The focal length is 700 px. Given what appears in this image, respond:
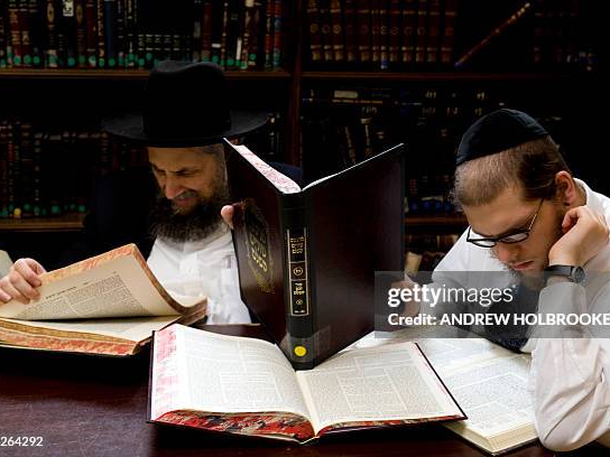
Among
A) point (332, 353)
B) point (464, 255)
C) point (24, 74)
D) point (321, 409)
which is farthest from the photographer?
point (24, 74)

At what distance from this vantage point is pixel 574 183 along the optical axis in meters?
1.36

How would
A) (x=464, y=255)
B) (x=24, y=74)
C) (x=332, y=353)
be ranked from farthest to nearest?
(x=24, y=74)
(x=464, y=255)
(x=332, y=353)

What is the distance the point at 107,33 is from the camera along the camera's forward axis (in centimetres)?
232

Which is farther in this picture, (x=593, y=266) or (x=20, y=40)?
(x=20, y=40)

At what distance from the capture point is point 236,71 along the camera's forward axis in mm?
2368

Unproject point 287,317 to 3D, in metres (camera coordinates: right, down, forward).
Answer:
(-0.03, 0.15, 1.20)

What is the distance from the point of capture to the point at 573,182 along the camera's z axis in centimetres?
134

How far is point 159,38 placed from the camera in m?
2.34

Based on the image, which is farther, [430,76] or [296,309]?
[430,76]

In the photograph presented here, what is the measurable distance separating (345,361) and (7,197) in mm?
1671

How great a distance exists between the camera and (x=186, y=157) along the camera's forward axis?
6.03 feet

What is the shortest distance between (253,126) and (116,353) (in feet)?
2.73

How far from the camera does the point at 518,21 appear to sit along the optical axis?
2501mm

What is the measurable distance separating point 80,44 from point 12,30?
8.2 inches

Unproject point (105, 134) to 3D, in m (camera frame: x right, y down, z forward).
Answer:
(-0.70, -0.33, 2.47)

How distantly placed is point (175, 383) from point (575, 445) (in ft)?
1.94

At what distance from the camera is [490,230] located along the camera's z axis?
4.31 feet

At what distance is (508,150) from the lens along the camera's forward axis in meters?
1.33

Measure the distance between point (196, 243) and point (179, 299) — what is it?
569 millimetres

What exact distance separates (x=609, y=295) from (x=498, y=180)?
28 cm

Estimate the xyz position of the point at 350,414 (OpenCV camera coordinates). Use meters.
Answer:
(0.07, 0.28, 1.04)

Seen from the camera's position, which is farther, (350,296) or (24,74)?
(24,74)
